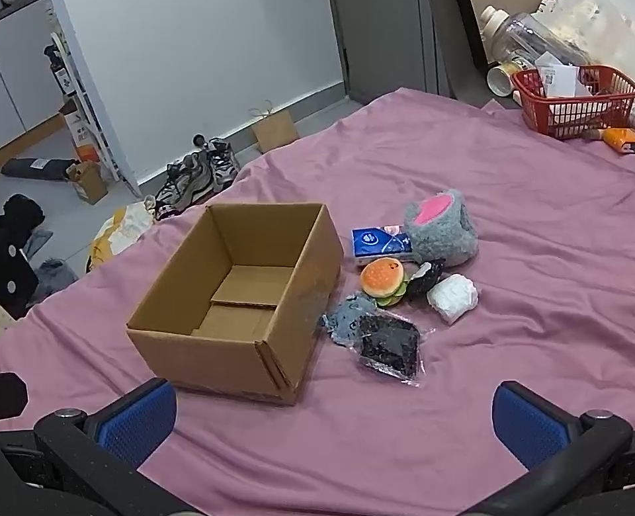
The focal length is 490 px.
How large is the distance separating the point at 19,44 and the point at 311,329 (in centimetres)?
252.2

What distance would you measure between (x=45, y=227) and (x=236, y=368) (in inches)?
63.56

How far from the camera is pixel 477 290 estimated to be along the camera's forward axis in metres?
0.498

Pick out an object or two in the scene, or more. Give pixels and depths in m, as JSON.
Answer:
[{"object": "red basket", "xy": [576, 101], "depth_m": 0.662}]

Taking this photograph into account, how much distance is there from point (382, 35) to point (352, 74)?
0.296 m

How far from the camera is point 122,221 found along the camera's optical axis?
1353 mm

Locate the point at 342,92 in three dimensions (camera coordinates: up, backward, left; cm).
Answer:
(68.3, -196.5, -10.0)

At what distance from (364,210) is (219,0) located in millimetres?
1219

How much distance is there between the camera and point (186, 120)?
1640 mm

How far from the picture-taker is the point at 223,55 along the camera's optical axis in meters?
1.597

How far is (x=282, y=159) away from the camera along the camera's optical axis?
78.6cm

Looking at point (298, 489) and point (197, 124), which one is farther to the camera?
point (197, 124)

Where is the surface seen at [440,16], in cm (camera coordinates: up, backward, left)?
(47.0, -85.5, -23.6)

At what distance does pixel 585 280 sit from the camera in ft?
1.572

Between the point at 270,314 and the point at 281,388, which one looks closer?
the point at 281,388

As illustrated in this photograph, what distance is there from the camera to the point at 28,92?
2.232m

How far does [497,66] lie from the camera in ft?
2.933

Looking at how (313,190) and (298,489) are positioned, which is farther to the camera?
(313,190)
